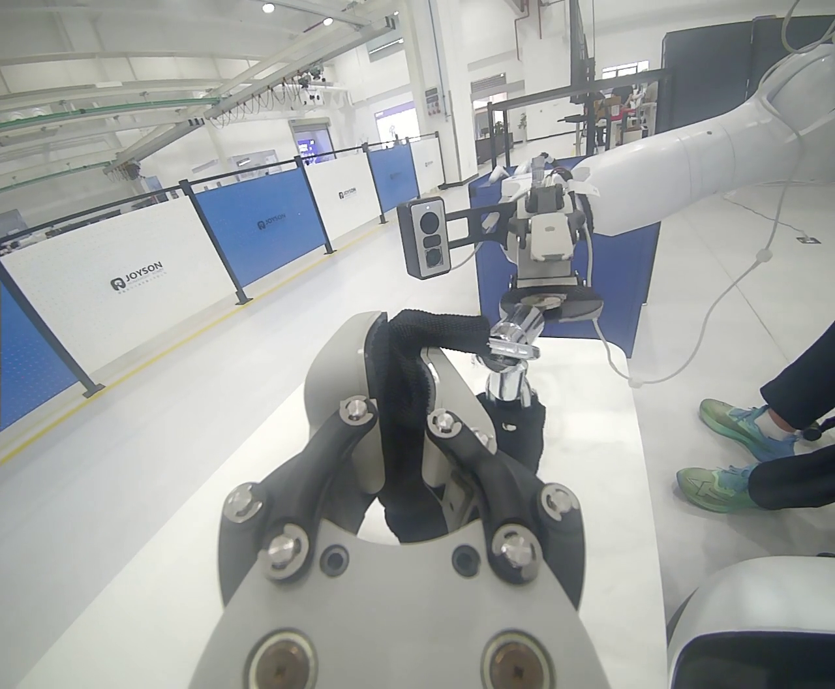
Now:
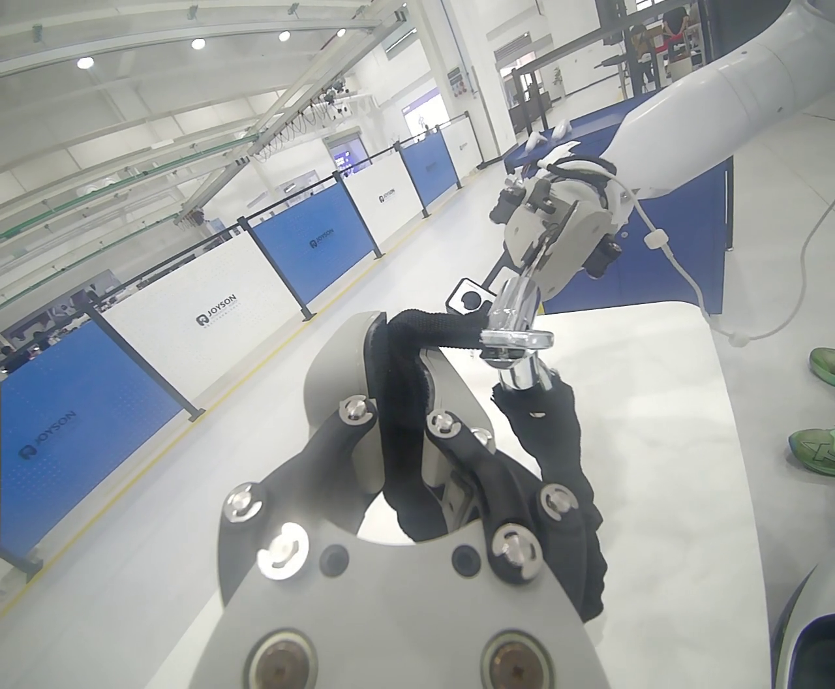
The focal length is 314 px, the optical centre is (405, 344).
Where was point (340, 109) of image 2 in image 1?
[313, 96]
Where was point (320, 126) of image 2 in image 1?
[289, 107]
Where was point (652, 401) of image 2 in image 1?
[576, 427]
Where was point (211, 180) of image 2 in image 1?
[155, 134]
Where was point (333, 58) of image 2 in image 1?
[314, 44]
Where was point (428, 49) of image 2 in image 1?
[411, 62]
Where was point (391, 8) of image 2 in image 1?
[383, 13]
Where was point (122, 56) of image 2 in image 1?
out of view
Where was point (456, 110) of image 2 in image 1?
[428, 128]
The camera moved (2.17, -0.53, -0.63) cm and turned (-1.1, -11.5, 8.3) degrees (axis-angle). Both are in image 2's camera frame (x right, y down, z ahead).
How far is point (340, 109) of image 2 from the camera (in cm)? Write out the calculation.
In image 1: (313, 96)
Lens distortion: too large to triangulate
Depth ≈ 564.3 cm
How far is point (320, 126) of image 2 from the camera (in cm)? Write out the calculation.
In image 1: (289, 107)
Lens distortion: too large to triangulate
Depth ≈ 576.4 cm
